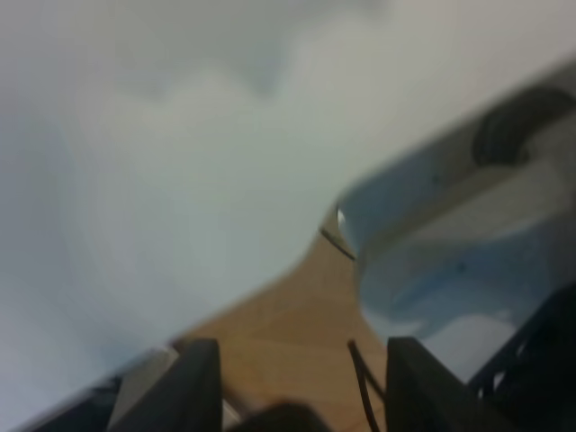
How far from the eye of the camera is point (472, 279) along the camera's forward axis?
15.01 inches

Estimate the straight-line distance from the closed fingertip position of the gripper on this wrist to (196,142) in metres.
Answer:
0.142

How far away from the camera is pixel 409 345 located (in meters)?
0.112

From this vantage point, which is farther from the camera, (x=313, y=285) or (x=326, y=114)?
(x=313, y=285)

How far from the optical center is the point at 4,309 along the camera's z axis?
277 millimetres

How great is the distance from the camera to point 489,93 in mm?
233

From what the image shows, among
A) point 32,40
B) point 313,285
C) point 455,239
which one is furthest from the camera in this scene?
point 313,285

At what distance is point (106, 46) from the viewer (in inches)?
8.71

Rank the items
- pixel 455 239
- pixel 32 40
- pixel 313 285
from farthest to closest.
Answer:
pixel 313 285 → pixel 455 239 → pixel 32 40

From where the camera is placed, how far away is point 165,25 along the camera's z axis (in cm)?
21.8

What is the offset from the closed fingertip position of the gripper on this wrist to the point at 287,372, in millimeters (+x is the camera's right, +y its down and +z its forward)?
(-16, 322, 1138)

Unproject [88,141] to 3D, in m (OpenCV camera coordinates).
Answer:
(-0.089, -0.034, 0.239)

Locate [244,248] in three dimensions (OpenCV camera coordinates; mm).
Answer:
(-24, 14, 267)

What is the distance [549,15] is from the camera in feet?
0.734

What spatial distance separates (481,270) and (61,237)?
26.9 centimetres

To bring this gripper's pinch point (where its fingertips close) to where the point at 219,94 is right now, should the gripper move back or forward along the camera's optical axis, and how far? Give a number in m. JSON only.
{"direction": "forward", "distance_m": 0.108}

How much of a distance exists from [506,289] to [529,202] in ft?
0.208

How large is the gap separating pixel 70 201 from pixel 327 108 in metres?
0.124

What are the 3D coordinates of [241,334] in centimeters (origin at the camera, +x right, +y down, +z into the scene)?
(-11.3, 25.3, 120.4)

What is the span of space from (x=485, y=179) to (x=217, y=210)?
8.99 inches

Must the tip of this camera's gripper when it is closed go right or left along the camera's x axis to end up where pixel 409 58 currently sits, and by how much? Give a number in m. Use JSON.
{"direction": "right", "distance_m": 0.045}

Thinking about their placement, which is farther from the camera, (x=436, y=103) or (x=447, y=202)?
(x=447, y=202)

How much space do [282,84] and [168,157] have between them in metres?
0.060

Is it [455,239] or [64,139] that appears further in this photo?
[455,239]

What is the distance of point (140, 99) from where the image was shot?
0.760 ft

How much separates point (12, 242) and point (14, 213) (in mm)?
16

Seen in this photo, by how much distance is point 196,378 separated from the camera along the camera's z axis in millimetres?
100
